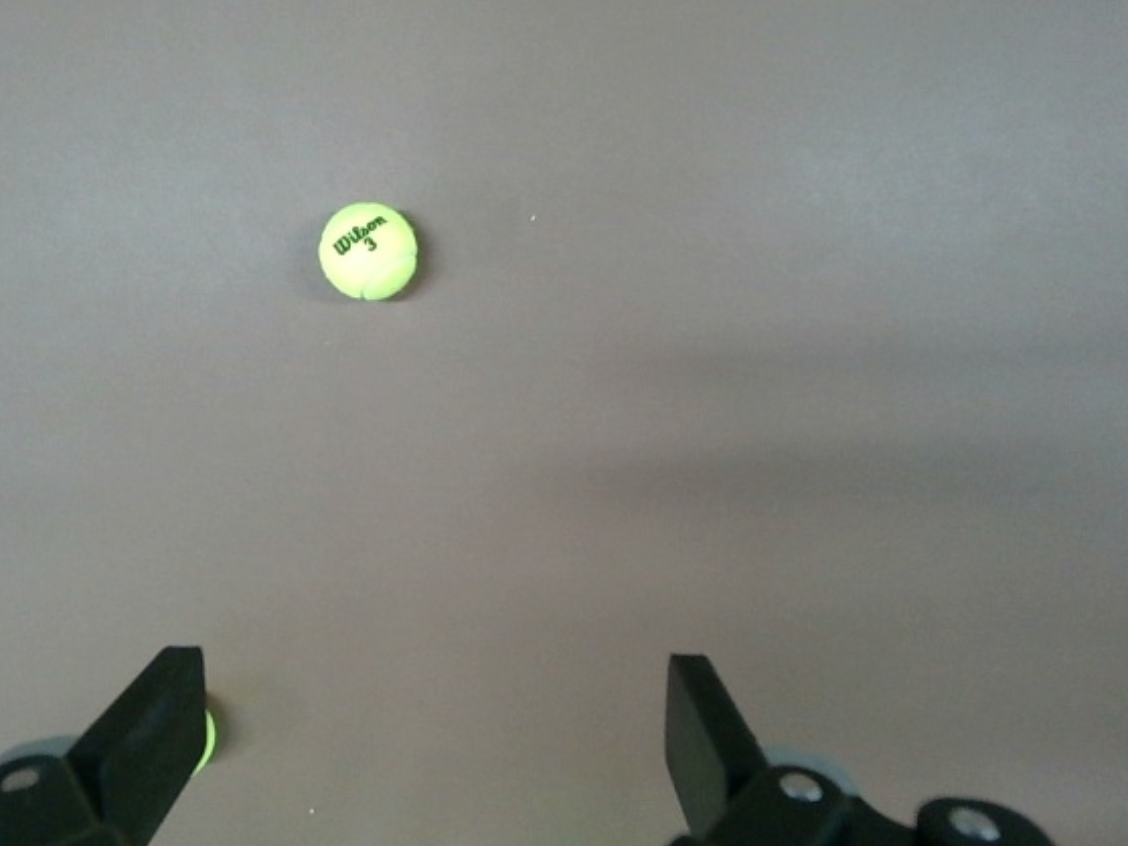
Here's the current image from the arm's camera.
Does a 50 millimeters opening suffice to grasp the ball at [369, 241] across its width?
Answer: Nope
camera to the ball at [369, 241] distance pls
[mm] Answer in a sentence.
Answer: The picture puts the ball at [369, 241] at a depth of 533 millimeters.
